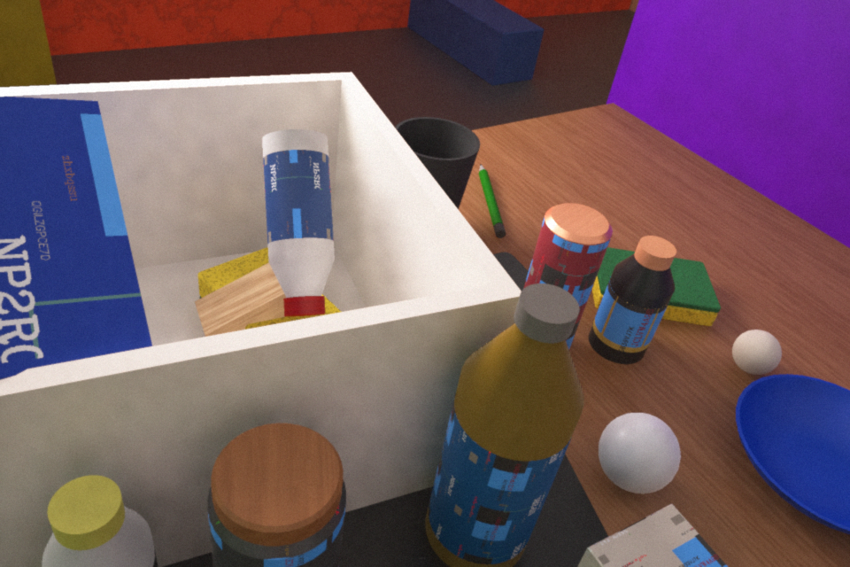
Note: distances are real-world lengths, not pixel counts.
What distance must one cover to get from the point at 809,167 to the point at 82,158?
0.794m

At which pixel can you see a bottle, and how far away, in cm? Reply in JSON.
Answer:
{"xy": [506, 435], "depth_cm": 36.3}

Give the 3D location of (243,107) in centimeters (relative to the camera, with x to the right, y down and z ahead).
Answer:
(-14.6, -14.2, 57.1)

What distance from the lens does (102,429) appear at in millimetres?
336

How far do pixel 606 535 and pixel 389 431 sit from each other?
175mm

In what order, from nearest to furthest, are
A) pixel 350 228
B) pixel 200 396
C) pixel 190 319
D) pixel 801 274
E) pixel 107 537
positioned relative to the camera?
pixel 107 537
pixel 200 396
pixel 190 319
pixel 350 228
pixel 801 274

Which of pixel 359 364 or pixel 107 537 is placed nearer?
pixel 107 537

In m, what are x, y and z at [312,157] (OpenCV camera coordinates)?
(-0.082, -0.091, 0.514)

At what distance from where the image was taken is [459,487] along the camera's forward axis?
40.7cm

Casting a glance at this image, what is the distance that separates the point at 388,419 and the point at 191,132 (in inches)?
11.69

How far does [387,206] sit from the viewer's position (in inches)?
21.28

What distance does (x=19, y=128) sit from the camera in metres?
0.375

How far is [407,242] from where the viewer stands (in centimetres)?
51.4

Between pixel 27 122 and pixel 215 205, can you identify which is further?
pixel 215 205

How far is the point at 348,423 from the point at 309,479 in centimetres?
8.0

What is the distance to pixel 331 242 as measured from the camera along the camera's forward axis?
1.714ft

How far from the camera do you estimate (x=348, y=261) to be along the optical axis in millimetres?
655

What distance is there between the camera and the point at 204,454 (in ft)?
1.237
